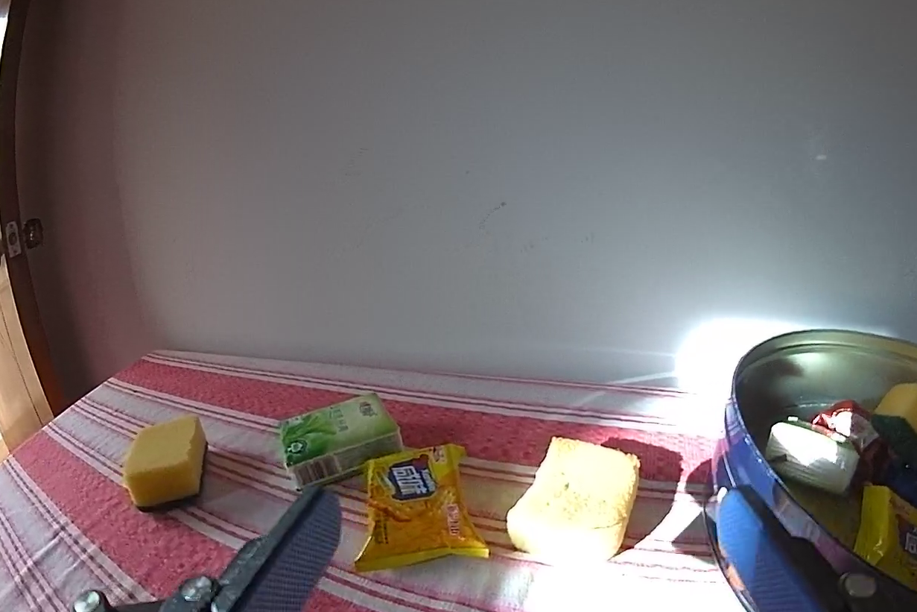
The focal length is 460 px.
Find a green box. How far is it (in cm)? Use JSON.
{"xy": [327, 443], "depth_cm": 24.7}
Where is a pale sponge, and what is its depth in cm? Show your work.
Position in the image: (576, 508)
Edges: (527, 489), (628, 519)
Size in pixels = √((628 − 527)² + (519 − 489)²) = 105 px
Real size ≈ 5.1 cm
Distance from the camera = focal length × real size / size in pixels = 460 × 5.1 / 105 = 22.3 cm
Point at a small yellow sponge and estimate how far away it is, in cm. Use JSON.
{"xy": [162, 467], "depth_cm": 20.7}
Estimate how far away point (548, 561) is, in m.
0.204
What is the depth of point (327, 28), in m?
0.284
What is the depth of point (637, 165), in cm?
29.5
